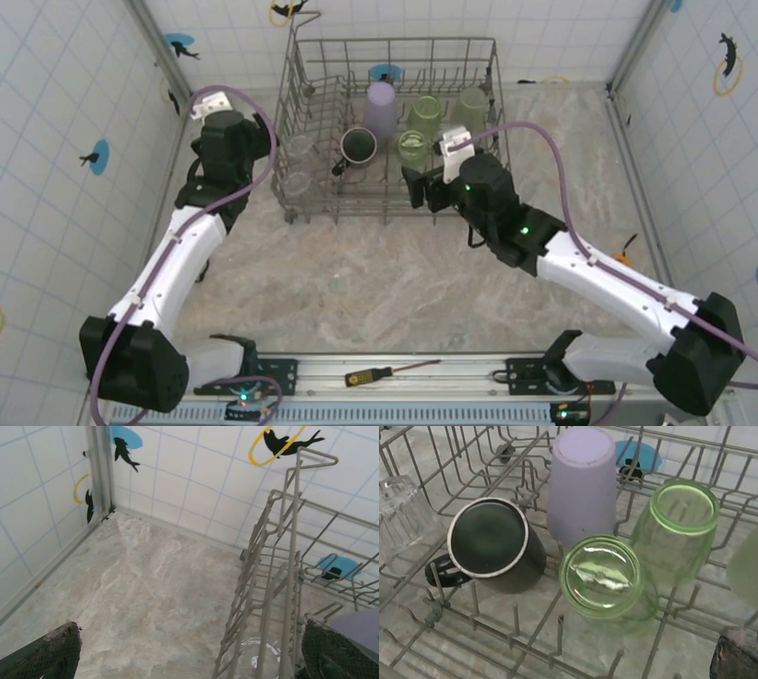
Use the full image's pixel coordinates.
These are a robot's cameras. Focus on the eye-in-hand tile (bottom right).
Query: fingers to the mug near 490,544 how far
Answer in cm. Tell me briefly.
Result: 24.5 centimetres, roughly.
Query: How much does the wrist need to advance for the fingertips to be even with the tumbler near 602,577, in cm? Tell me briefly.
Result: 14.5 centimetres or so.
Query: Would the gripper have to move left or right to meet the tumbler near 602,577? Tell me briefly.
Result: From what I can see, right.
Query: In the direction the gripper is pointing, how far off is the lavender cup near 582,484, in cm? Tell me briefly.
Result: About 26.2 centimetres, forward only.
Query: Would lining up on the lavender cup near 582,484 mean heading right? Return a boolean.
Result: True
